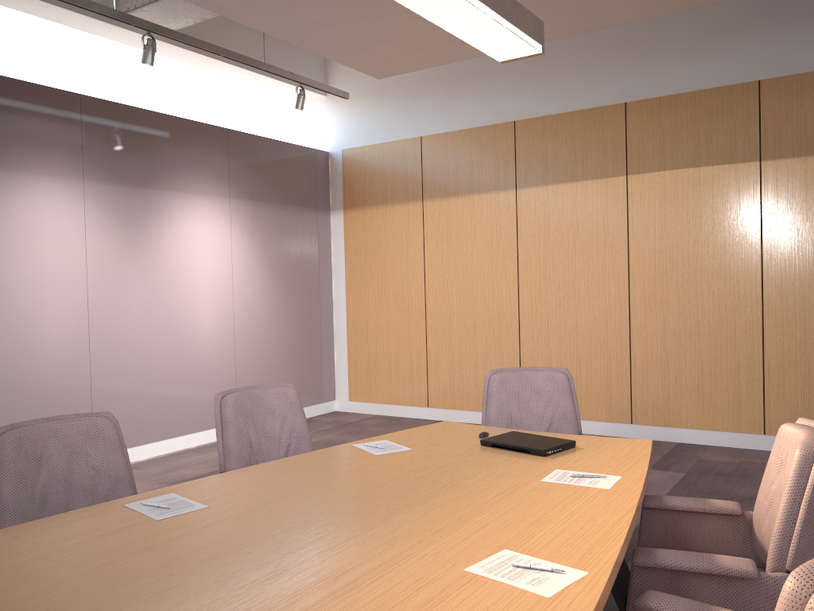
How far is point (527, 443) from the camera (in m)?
2.887
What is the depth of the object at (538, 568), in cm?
163.1
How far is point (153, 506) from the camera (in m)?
2.193
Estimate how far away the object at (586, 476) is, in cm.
240.2
